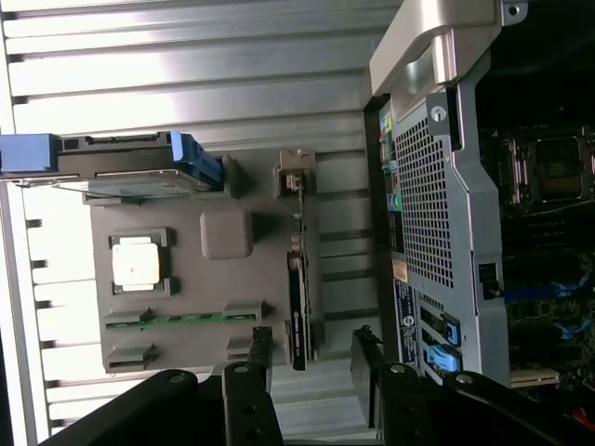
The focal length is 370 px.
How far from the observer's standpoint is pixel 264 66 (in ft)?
1.17

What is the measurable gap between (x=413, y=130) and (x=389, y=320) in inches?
7.15

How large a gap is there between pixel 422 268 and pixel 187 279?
0.21 m

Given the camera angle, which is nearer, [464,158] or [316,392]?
[464,158]

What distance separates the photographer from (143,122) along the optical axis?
0.35 meters

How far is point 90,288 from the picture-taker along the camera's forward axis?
1.178ft

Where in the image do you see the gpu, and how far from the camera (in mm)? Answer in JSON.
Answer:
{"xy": [297, 289], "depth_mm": 281}

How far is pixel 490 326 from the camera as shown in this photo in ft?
0.65

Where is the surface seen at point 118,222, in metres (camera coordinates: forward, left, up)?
(0.348, 0.170, 0.005)

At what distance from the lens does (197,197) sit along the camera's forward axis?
324mm

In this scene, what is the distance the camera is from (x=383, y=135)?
0.33 meters

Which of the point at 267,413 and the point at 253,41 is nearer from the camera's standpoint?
the point at 267,413

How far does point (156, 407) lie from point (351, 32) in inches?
14.54

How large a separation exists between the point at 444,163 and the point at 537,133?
196 millimetres

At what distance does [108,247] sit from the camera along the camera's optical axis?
13.38 inches

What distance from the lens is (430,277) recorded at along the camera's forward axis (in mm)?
259

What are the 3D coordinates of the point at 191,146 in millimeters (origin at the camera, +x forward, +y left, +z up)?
(205, 59, 45)

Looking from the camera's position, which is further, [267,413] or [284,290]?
[284,290]
